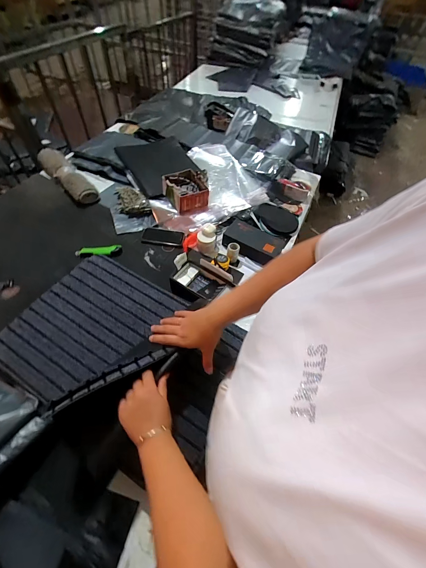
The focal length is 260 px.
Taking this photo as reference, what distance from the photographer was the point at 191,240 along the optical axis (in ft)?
3.18

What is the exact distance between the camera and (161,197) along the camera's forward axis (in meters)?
1.04

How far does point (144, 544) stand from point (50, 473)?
247mm

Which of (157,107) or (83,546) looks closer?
(83,546)

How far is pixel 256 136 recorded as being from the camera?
53.73 inches

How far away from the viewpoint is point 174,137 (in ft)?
4.12

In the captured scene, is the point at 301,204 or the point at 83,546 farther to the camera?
the point at 301,204

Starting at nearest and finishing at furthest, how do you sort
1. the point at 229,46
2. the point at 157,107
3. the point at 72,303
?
the point at 72,303
the point at 157,107
the point at 229,46

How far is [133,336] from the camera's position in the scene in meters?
0.69

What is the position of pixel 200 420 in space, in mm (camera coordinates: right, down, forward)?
(-29, 312, 593)

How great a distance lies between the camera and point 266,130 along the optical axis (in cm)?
138.2

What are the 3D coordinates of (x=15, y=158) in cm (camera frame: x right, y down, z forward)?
(-130.0, -83.1, 171.8)

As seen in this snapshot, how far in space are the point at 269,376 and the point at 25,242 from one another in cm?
92.2

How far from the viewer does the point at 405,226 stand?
0.791ft

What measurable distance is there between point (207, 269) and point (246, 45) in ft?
7.07

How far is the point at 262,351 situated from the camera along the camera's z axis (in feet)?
0.91

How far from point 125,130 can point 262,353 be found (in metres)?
1.48

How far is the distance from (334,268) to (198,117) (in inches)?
58.99

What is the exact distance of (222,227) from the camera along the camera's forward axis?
1022mm

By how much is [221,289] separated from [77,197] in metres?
0.70

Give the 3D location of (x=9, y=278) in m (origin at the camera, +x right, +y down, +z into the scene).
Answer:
(-0.673, -0.018, 0.859)

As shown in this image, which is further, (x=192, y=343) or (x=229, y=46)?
(x=229, y=46)

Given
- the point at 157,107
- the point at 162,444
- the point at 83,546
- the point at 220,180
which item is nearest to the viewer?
the point at 162,444
